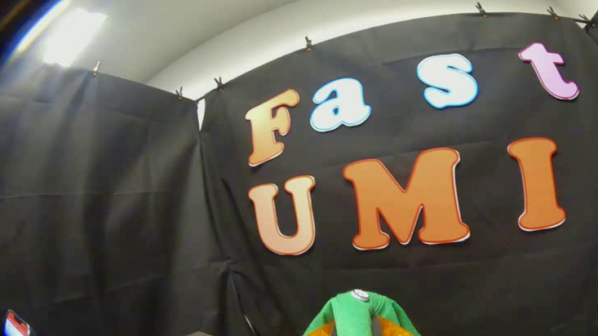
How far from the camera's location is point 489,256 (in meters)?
0.586

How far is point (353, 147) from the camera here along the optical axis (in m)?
0.925

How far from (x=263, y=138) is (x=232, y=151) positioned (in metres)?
0.197

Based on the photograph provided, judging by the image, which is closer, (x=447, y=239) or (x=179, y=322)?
(x=447, y=239)

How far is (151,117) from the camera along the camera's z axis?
115.7 cm

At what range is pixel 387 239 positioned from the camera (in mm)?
774

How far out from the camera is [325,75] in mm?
1103

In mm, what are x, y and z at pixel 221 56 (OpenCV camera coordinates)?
(-591, -931, 1723)

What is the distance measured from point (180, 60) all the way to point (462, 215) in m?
2.511

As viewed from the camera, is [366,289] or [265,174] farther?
[265,174]

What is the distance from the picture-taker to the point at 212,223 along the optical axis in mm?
1201

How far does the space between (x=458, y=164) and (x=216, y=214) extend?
41.32 inches

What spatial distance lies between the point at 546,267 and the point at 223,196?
1.331 m

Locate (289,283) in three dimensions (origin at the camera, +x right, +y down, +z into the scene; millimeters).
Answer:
(-56, 521, 977)

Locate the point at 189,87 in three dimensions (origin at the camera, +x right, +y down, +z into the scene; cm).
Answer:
(-79.6, -67.6, 172.4)

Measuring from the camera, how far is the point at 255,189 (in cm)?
113.1

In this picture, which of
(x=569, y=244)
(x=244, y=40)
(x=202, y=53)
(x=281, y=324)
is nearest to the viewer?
(x=569, y=244)

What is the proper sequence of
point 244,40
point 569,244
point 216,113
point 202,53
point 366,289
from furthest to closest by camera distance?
point 202,53 > point 244,40 > point 216,113 > point 366,289 > point 569,244

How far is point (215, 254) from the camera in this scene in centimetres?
113.5

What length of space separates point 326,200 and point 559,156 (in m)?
0.814

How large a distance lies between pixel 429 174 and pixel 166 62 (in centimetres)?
247.5

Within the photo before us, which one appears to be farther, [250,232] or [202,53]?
[202,53]

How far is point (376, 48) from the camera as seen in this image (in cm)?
100.8
